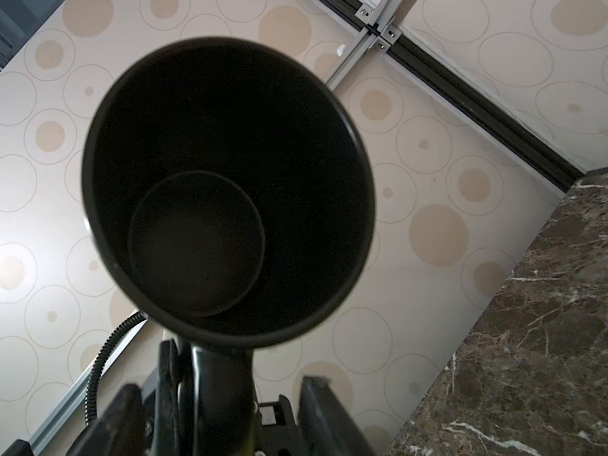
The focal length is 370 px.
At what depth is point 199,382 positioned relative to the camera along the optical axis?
10.2 centimetres

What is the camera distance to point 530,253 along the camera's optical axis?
2.231 feet

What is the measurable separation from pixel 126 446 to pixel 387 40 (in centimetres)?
75.4

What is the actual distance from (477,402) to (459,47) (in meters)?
0.513

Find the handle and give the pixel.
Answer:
(219,408)

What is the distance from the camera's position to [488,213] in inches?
29.80

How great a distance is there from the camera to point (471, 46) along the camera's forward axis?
2.172 ft

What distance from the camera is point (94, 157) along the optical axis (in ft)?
0.249

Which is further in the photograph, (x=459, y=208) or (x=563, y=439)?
(x=459, y=208)

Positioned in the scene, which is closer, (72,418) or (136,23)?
(72,418)

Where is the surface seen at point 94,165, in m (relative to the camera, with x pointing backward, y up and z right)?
(-0.076, 0.013, -0.048)

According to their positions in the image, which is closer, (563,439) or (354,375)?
(563,439)

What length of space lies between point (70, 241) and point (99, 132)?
2.177ft

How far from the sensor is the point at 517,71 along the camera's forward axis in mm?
652

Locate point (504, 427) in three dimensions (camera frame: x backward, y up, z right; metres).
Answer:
(-0.510, -0.211, 0.220)

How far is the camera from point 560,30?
1.836ft

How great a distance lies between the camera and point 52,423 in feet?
1.914

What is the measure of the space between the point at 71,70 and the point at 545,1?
30.36 inches
